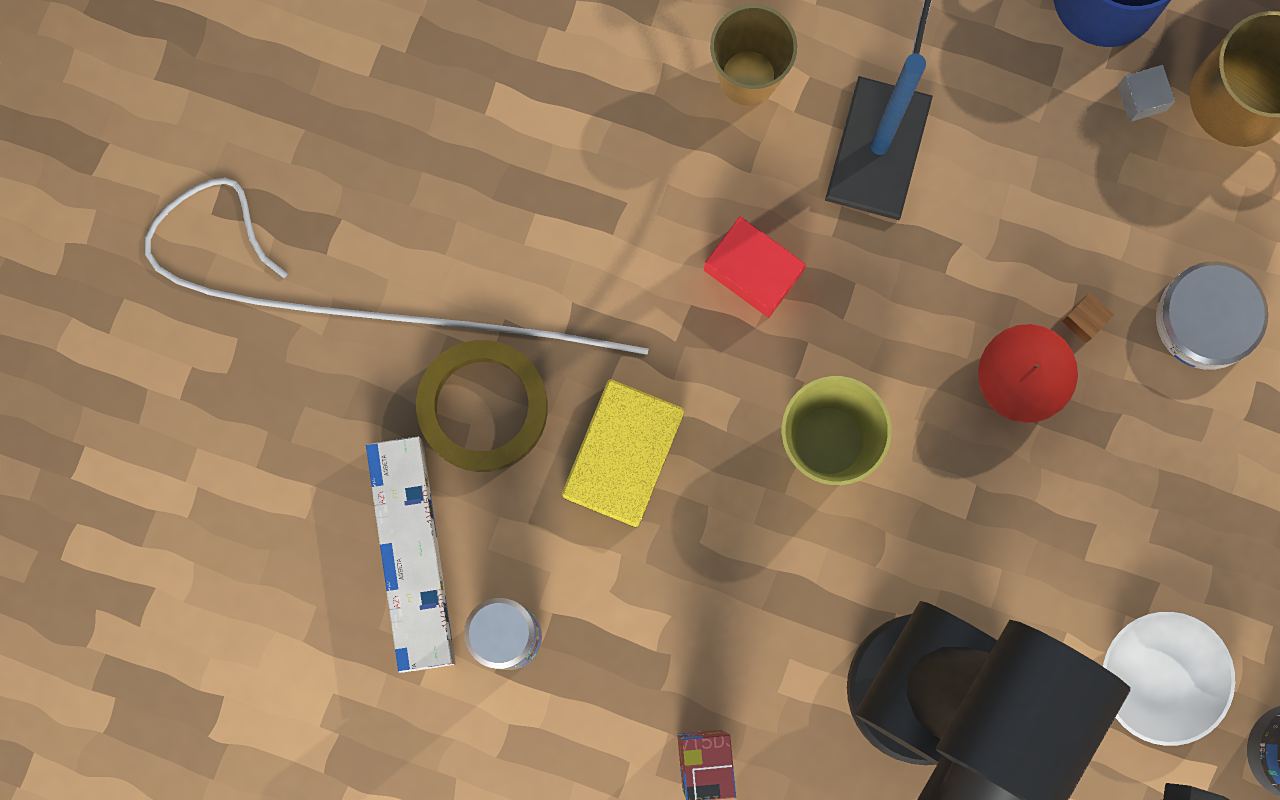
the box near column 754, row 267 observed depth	1.86 m
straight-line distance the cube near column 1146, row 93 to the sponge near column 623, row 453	0.52 m
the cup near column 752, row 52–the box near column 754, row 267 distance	0.19 m
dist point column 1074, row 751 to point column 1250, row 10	0.74 m
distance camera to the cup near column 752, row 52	1.92 m
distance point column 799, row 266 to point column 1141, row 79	0.32 m
